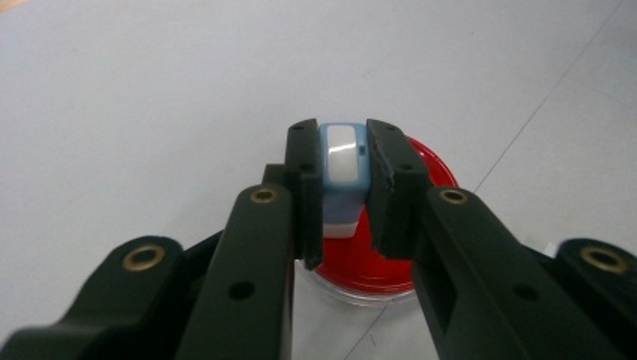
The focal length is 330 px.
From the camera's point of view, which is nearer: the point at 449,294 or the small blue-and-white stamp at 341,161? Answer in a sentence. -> Of the point at 449,294 and the small blue-and-white stamp at 341,161, the shallower in depth is the point at 449,294.
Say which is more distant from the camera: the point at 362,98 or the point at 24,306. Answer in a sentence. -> In this photo, of the point at 362,98 and the point at 24,306, the more distant one is the point at 362,98.
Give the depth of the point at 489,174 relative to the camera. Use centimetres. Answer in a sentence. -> The estimated depth of the point at 489,174 from the camera is 16.0 centimetres.
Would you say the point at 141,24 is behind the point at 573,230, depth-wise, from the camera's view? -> Yes
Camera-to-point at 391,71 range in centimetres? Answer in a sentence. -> The distance between the lens and the point at 391,71 is 19.3 centimetres.
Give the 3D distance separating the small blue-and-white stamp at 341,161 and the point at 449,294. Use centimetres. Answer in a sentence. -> The straight-line distance between the small blue-and-white stamp at 341,161 and the point at 449,294 is 4.8 centimetres.
